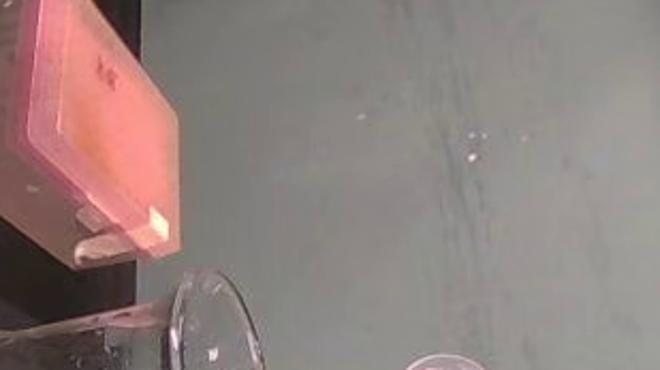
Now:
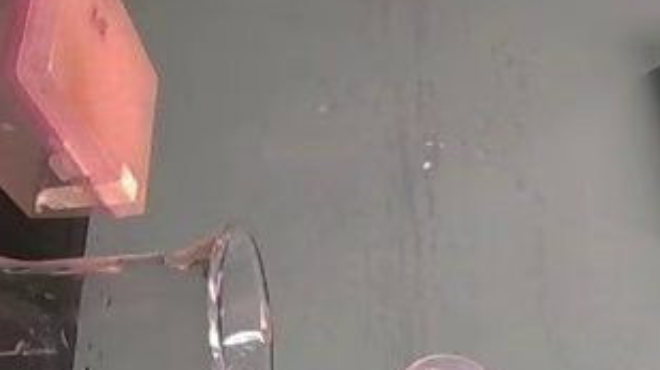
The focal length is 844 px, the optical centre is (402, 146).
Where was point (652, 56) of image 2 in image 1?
out of view
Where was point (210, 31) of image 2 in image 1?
[242, 56]
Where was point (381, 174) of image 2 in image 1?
[427, 172]
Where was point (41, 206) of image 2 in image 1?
[81, 258]
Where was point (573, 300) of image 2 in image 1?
[636, 272]
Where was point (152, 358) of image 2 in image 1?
out of view
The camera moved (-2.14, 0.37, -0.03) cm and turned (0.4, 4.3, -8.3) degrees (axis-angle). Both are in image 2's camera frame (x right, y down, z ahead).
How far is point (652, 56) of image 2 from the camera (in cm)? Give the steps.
In image 1: out of view, so can't triangulate
Depth ≈ 93.5 cm
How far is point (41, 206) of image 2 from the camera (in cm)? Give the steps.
In image 1: (81, 258)
Lens distortion: small
Corrected for the turn = (81, 258) rotated by (-0.4, -4.3, 8.3) degrees = (-8, 214)
Shift in x = -8 - 41 = -49 px
Pixels from centre = -8 - 402 = -410 px
Depth = (focal length · move right - pixels from centre · move ahead) / shift = (844 · (-2.14) - (-410) · (-0.03)) / (-49) = (-1806.16 - 12.3) / (-49) = -1818.46 / (-49) = 37.1 cm
